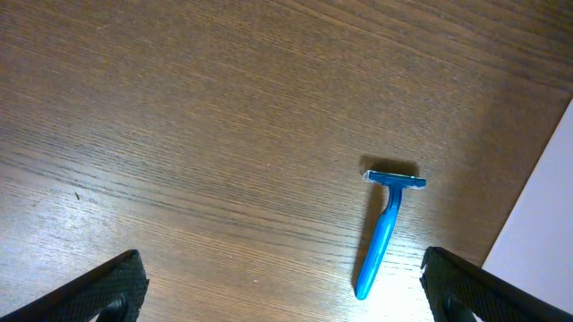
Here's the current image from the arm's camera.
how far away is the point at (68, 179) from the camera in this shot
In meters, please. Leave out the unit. 0.220
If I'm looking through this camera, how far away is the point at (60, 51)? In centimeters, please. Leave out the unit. 19.1
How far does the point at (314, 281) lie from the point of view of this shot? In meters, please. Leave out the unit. 0.246
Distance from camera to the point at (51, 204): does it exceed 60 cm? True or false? False.
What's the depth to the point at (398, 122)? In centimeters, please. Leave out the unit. 20.1
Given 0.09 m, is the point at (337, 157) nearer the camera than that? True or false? False.
